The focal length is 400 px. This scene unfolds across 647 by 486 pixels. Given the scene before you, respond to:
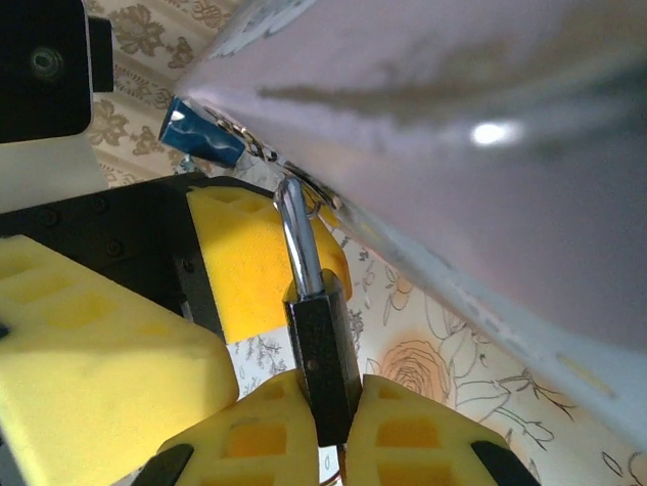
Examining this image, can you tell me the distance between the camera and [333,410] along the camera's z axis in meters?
0.074

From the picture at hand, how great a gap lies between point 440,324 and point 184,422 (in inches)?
4.02

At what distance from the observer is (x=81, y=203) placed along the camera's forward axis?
0.404 ft

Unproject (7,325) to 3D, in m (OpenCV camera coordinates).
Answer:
(-0.053, 0.014, 0.067)

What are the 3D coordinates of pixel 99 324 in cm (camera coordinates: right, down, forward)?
(-4.0, 1.5, 7.1)

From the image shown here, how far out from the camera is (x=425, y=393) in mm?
141

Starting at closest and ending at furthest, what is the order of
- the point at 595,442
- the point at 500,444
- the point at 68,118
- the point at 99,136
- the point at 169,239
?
the point at 500,444 → the point at 595,442 → the point at 68,118 → the point at 169,239 → the point at 99,136

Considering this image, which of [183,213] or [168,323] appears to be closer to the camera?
[168,323]

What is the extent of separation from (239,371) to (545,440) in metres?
0.214

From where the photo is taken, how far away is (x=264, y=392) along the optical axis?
0.080m

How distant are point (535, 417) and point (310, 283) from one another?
0.080 metres

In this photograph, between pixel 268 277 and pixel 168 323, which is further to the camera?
pixel 268 277

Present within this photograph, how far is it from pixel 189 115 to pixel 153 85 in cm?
23.6

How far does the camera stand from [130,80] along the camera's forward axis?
22.73 inches

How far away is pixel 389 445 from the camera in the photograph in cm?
7.1

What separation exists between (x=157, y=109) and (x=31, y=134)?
54.4 cm

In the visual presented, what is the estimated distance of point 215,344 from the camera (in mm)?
72

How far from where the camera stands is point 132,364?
0.066 metres

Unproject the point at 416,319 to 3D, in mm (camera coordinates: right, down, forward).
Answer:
(37, 30, 156)

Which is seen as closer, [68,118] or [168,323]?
[168,323]

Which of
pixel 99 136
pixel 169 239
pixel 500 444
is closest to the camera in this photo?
pixel 500 444

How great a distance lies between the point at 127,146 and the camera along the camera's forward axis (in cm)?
60.4

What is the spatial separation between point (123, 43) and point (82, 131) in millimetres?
539
